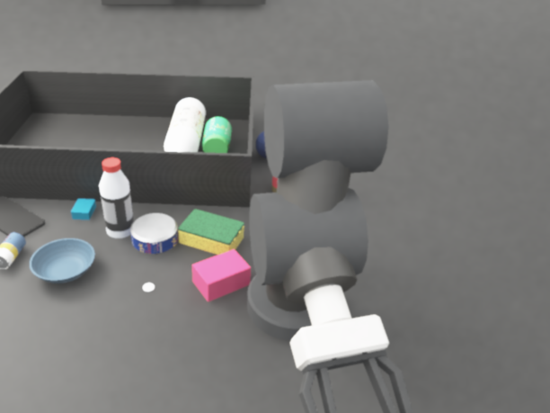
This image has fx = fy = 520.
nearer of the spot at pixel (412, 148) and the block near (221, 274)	the block near (221, 274)
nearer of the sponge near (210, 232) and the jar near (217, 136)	the sponge
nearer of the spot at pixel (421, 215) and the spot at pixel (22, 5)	the spot at pixel (421, 215)
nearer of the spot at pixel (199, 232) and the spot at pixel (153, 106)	the spot at pixel (199, 232)
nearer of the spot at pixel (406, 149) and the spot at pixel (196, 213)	the spot at pixel (196, 213)
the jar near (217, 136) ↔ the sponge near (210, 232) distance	31 cm
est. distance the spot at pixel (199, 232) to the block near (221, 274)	12 cm
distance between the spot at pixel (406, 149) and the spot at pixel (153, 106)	65 cm
